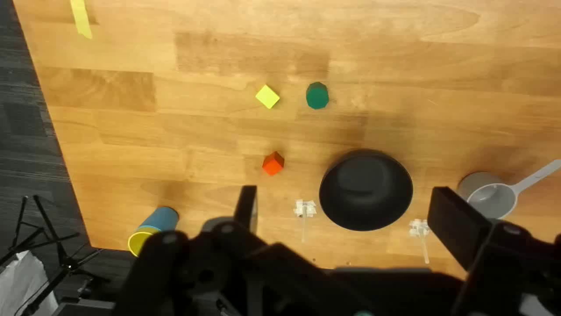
Q1. Which is farther out, point (329, 224) or point (12, 226)?
Options: point (329, 224) | point (12, 226)
A1. point (12, 226)

Q2. What is the Euclidean distance between point (252, 212) and point (502, 284)?
Options: 17.0 centimetres | 2.1 centimetres | 8.5 centimetres | 4.2 centimetres
A2. 8.5 centimetres

Q3. Tell me which of point (341, 254) and point (252, 212) is more distant from the lens.
Options: point (252, 212) | point (341, 254)
A3. point (341, 254)

Q4. Nearer to camera: point (502, 284), or point (521, 192)?
Options: point (521, 192) | point (502, 284)
A4. point (502, 284)

Q5. How far is point (371, 201) from where the picture was taken?
Options: 264.0 centimetres | 66.4 centimetres | 132.4 centimetres | 526.6 centimetres
A5. 66.4 centimetres

Q6. how far between point (329, 224) and point (521, 192)
Options: 63.7 centimetres | 23.2 centimetres | 38.4 centimetres
A6. 38.4 centimetres

